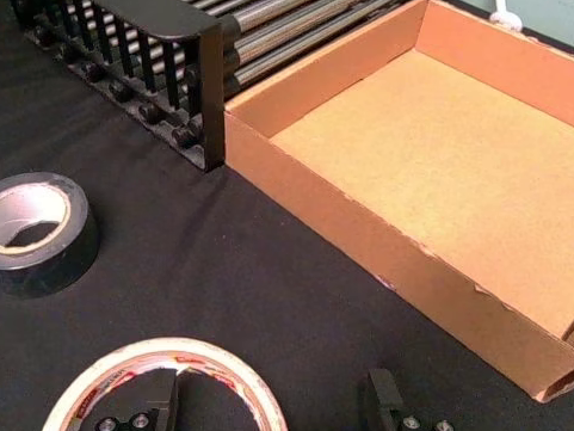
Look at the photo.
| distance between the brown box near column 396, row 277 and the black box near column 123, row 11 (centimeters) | 17 |
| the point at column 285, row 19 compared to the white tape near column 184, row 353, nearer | white tape near column 184, row 353 |
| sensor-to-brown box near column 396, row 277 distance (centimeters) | 22 |
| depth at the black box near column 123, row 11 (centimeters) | 21 |
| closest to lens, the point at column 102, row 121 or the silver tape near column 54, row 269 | silver tape near column 54, row 269 |
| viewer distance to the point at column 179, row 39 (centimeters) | 20 |
